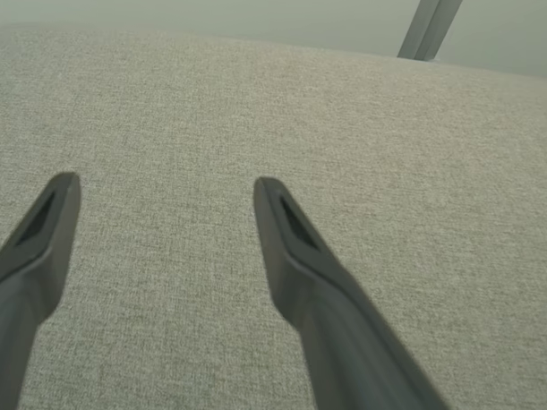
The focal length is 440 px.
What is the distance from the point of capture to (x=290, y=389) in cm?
20.4

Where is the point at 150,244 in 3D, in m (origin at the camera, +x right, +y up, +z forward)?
(-0.064, -0.022, 0.231)

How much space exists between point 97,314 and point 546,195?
0.966ft

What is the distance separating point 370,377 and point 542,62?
929 millimetres

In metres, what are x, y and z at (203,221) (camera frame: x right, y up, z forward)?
(-0.039, -0.010, 0.252)

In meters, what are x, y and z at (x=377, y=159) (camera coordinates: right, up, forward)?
(0.068, 0.031, 0.327)

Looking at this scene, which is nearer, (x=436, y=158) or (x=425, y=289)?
(x=425, y=289)

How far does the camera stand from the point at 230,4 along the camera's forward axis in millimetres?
676

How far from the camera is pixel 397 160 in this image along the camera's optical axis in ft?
1.08

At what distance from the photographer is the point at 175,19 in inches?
26.46

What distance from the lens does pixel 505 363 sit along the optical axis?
240 mm

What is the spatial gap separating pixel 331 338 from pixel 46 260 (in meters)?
0.05

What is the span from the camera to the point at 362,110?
1.219 ft

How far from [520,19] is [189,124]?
27.17 inches

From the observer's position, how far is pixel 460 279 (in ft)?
0.88

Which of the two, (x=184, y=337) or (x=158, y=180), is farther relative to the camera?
(x=158, y=180)

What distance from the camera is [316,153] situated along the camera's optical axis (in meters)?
0.32

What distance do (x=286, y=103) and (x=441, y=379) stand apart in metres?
0.22

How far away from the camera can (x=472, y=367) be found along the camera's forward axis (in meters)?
0.23

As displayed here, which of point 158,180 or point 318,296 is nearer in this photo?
point 318,296

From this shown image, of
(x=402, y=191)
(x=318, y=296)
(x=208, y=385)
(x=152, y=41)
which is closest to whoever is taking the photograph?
(x=318, y=296)

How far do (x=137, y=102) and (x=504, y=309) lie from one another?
25.7 centimetres

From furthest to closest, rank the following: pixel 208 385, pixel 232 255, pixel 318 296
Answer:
pixel 232 255 > pixel 208 385 > pixel 318 296
